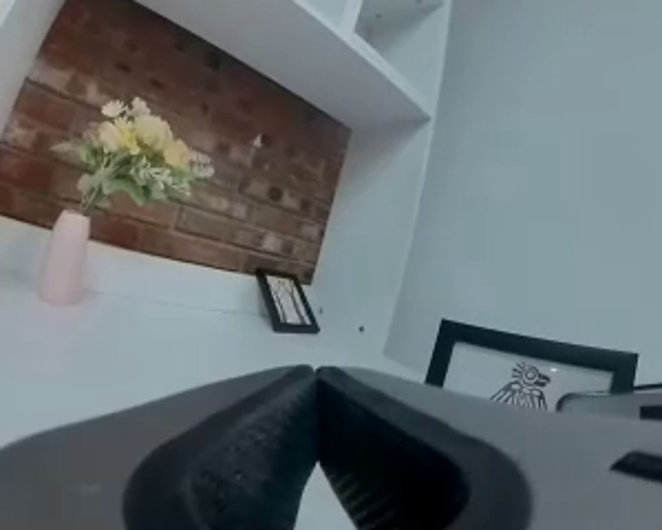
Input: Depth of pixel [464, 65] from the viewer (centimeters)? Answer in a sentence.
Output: The camera sees pixel [464, 65] at a depth of 93.3 centimeters.
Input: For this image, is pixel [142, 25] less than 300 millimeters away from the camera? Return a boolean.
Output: false
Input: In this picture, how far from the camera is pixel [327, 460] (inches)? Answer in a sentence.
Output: Along the camera's viewing axis, pixel [327, 460] is 4.3 inches out.
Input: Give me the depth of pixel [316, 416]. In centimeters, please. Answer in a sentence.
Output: Pixel [316, 416] has a depth from the camera of 11.1 centimeters.
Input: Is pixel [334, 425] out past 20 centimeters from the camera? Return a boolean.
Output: false
